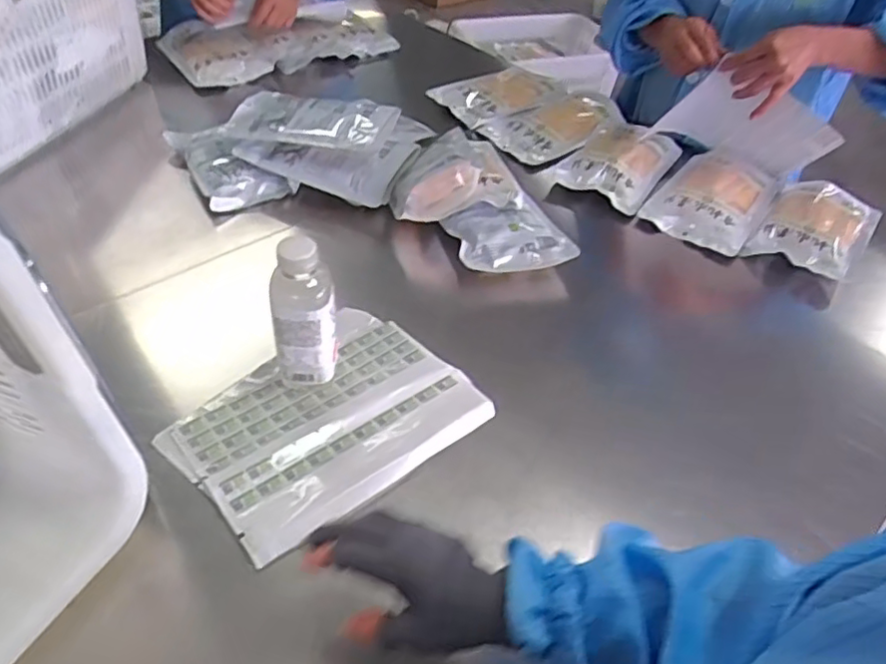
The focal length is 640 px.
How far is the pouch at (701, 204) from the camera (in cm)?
105.7
